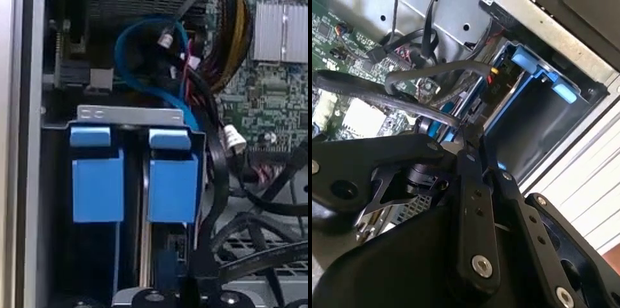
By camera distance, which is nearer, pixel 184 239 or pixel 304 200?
pixel 184 239

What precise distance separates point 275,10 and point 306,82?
0.190 ft

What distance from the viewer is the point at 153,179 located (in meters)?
0.187

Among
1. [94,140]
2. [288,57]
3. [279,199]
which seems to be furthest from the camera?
[279,199]

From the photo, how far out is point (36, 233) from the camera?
0.174m

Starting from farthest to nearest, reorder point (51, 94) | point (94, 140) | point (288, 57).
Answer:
point (288, 57) > point (51, 94) > point (94, 140)

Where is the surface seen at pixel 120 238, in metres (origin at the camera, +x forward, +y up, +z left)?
(0.222, -0.041, 0.016)

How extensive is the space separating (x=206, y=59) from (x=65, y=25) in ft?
0.326

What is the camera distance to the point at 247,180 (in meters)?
0.330

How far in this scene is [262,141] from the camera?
329 mm

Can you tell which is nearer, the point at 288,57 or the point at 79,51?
the point at 79,51

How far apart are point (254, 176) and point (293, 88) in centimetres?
7.1

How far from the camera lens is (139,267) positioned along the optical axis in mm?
203

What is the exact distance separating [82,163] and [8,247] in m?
0.189

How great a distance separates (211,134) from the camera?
23.0 centimetres

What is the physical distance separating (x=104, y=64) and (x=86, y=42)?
0.015 meters

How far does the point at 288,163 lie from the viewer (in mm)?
323

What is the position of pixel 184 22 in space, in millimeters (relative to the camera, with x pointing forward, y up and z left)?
(305, 90, -21)

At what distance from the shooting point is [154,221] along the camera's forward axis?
19.1cm

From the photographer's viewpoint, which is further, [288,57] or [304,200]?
[304,200]

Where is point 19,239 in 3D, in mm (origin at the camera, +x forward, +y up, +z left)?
(175, -33, 52)

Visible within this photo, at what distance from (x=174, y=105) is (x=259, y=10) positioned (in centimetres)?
12.9

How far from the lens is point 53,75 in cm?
19.0
